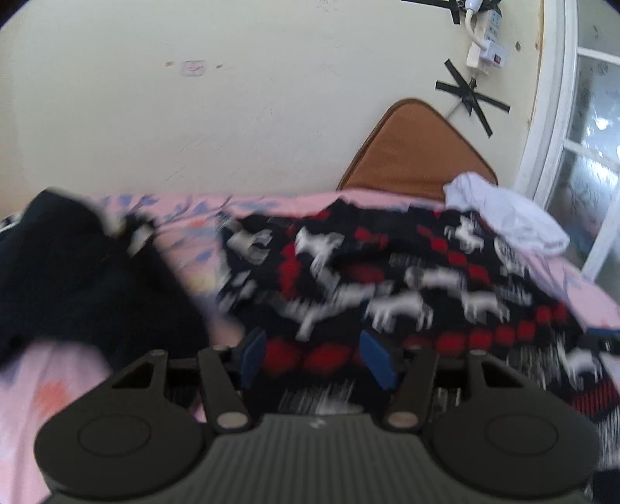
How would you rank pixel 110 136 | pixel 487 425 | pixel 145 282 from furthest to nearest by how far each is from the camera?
pixel 110 136
pixel 145 282
pixel 487 425

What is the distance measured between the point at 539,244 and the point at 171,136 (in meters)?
0.597

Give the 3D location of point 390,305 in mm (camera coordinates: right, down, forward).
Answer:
(58, 31, 222)

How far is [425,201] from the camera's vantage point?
485 mm

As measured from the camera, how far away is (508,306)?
0.241m

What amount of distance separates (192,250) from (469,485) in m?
0.295

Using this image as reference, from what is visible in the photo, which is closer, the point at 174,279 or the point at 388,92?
the point at 174,279

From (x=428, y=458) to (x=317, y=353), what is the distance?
0.136 m

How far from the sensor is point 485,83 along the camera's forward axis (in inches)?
16.43

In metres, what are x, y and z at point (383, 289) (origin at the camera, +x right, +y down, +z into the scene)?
(0.055, 0.019, 0.236)

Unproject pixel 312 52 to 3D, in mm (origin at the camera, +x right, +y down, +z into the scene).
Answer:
(-7, -314, 338)

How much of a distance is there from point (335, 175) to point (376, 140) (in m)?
0.091

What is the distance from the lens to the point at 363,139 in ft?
1.434

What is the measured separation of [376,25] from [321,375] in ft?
1.586

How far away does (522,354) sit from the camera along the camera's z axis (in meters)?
0.189

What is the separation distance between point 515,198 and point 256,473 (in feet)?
1.891

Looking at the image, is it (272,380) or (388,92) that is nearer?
(272,380)

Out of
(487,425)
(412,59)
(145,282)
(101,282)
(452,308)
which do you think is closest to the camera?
(487,425)

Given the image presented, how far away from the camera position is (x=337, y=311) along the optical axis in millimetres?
212

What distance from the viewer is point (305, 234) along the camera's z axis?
0.284 meters

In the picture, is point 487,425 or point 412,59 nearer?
point 487,425

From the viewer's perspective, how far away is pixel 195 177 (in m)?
0.396

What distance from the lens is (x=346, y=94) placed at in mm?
387
